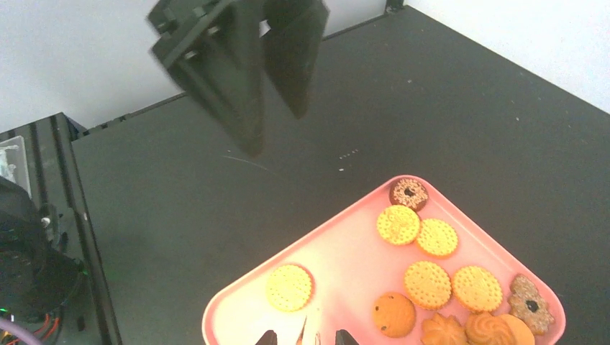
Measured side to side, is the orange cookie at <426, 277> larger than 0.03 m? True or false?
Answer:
true
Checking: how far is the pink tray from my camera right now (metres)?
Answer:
approximately 0.340 m
